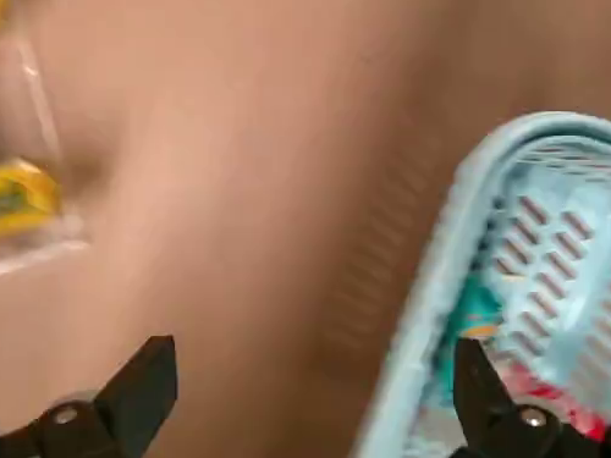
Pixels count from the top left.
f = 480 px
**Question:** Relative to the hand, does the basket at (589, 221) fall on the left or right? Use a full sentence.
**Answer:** The basket at (589, 221) is positioned to the gripper's right.

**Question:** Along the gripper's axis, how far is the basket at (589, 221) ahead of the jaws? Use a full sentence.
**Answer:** Measured along the approach axis, the fingertips are short of the basket at (589, 221) by 11.6 inches.

